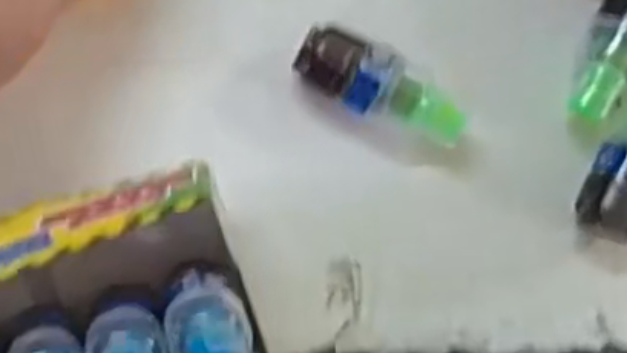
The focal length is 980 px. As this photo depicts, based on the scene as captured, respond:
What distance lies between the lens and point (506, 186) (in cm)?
45.3

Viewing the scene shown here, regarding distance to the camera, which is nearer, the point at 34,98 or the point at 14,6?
the point at 14,6

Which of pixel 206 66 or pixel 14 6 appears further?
pixel 206 66

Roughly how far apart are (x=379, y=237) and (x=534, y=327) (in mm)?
79

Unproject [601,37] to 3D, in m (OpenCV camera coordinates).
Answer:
(0.125, -0.061, 0.446)

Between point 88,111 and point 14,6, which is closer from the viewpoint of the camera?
point 14,6

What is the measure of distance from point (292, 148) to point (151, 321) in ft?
0.377

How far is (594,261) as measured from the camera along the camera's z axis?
454mm

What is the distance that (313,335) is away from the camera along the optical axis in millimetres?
443

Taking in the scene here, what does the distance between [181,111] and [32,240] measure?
10.4 centimetres

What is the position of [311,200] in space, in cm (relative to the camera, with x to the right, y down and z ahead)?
(-0.1, 1.1, 45.0)

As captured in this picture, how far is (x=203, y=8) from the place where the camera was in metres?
0.446

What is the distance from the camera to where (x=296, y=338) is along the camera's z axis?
1.450 ft

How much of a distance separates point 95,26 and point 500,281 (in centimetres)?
21.6

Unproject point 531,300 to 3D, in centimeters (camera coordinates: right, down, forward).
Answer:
(9.6, 5.5, 45.3)

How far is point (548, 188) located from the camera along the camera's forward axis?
1.489 feet

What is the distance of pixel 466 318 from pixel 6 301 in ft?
0.664

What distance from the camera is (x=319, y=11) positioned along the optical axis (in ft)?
1.480

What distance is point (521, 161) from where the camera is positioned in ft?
1.489

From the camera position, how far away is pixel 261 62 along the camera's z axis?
44.9 centimetres

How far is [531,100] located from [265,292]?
14.7 cm
